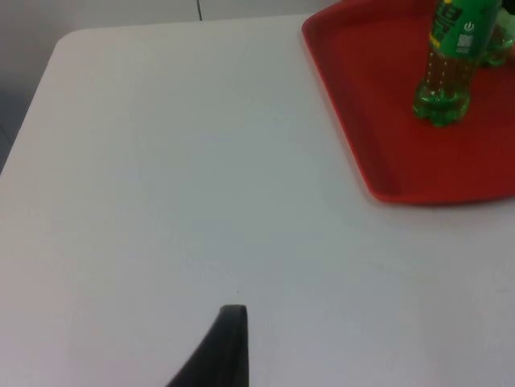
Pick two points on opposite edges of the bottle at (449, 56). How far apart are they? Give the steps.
True size ≈ 5.0 cm
Opposite edges: (428, 50), (477, 65)
Size in pixels = √((477 − 428)² + (65 − 50)²) = 51 px
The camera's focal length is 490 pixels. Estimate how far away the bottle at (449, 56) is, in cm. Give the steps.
Depth = focal length × true size ÷ size in pixels = 490 × 5.0 ÷ 51 = 48.0 cm
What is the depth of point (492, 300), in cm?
42.3
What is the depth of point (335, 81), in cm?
62.2
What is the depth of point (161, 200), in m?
0.516
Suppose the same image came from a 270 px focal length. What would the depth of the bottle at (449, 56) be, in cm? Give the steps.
Depth = focal length × true size ÷ size in pixels = 270 × 5.0 ÷ 51 = 26.5 cm
